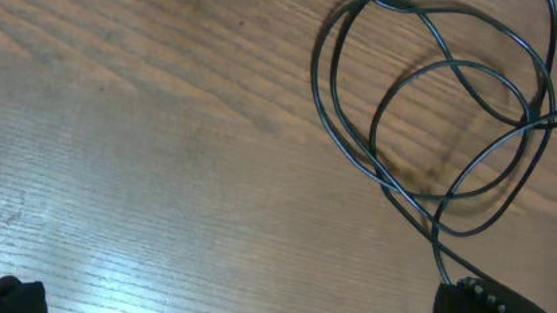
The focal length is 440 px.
Estimate depth: the surface at (130, 74). Measure in metres. Close to 0.297 m.
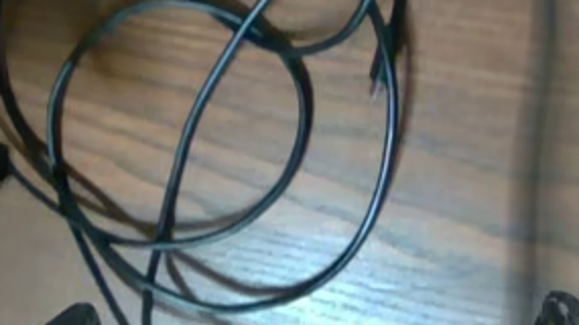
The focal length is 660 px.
Estimate depth: the surface at (216, 311). Measure in metres. Close to 0.322 m.
